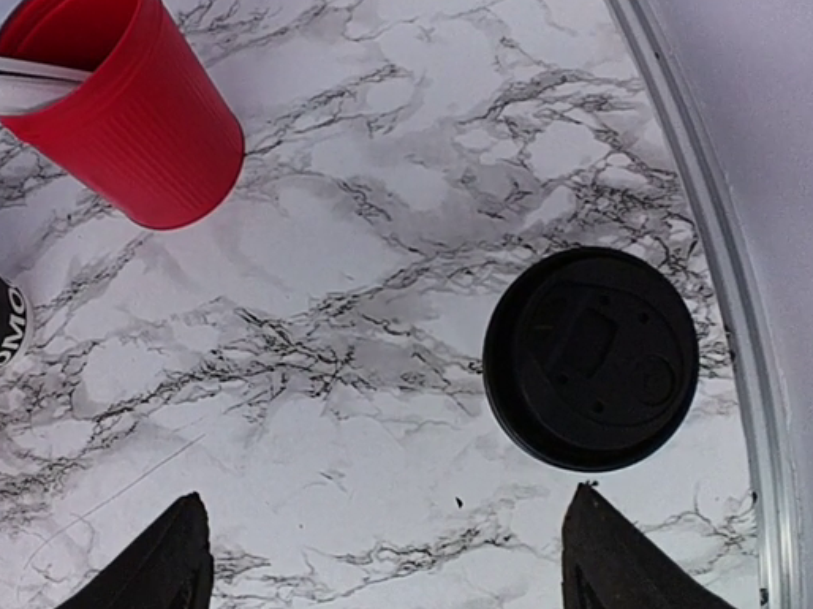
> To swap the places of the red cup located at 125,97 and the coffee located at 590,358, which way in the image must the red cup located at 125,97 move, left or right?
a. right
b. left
a.
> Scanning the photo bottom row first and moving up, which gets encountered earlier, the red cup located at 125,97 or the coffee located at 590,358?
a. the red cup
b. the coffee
b.
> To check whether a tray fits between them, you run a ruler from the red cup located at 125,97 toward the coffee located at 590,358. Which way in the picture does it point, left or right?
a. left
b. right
b.
